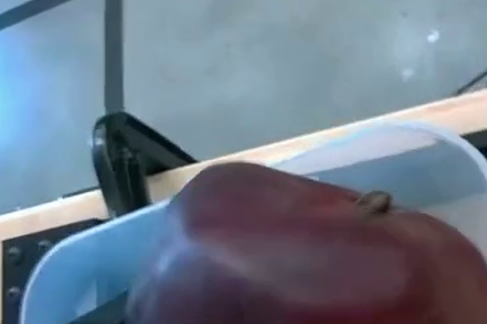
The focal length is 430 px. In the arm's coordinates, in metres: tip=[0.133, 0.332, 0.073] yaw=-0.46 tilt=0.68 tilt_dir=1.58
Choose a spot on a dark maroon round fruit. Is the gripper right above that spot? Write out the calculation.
Dark maroon round fruit: at (311, 311)
Going straight down, the gripper lands at: (287, 298)
Offset right in the image ≈ 0.016 m
Offset up in the image ≈ -0.005 m
Image right, in the arm's axes = (cos(yaw), sin(yaw)) = (cos(-0.46), sin(-0.46)) = (0.896, -0.444)
Image up, in the arm's axes = (-sin(yaw), cos(yaw)) = (0.444, 0.896)
Move = offset right * image right + offset up * image up = 0.016 * (0.896, -0.444) + (-0.005) * (0.444, 0.896) = (0.012, -0.012) m
New position = tip + move = (0.133, 0.332) + (0.012, -0.012) = (0.145, 0.320) m
Length of the move = sqrt(0.012^2 + (-0.012)^2) = 0.017 m
Lined up (within 0.02 m)? 0.017 < 0.02, so yes
